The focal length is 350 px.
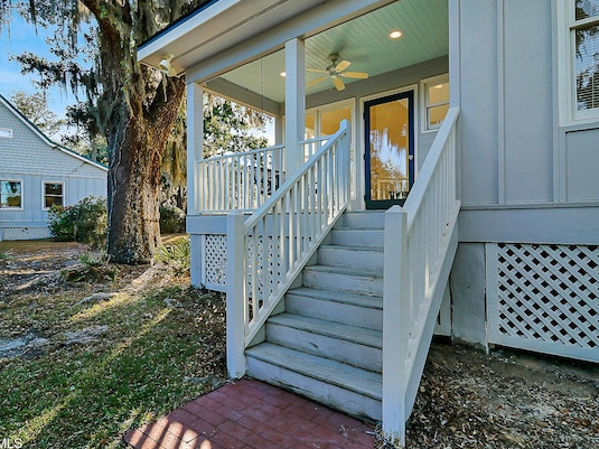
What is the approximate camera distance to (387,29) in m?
4.98

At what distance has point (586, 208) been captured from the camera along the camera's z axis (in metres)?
2.92

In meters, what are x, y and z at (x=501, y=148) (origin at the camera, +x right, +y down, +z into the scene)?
(1.85, -0.70, 3.25)

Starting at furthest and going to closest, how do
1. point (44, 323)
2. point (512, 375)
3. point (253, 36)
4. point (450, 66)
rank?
point (253, 36) → point (44, 323) → point (450, 66) → point (512, 375)

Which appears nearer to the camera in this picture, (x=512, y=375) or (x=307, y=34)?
(x=512, y=375)

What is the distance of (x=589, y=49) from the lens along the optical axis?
9.91 feet

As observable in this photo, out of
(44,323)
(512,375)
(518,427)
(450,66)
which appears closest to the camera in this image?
(518,427)

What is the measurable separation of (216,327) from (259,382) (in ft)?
4.63

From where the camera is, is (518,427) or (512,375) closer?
(518,427)

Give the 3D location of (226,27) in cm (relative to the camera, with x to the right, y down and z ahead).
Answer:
(-103, -277, 490)

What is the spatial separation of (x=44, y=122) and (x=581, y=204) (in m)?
34.7

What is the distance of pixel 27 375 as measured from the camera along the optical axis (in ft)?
9.63

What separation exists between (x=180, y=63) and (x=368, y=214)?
14.3ft

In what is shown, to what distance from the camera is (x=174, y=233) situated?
15.4 m

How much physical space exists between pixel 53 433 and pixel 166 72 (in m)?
5.59

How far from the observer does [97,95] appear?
300 inches

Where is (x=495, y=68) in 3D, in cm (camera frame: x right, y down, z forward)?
(182, -145, 330)

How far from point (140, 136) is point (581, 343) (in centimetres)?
768

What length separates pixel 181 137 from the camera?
29.7 ft

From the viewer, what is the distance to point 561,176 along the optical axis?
3019mm

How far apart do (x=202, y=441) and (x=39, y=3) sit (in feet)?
26.6

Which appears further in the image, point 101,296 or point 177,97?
point 177,97

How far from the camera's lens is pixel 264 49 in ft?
16.3
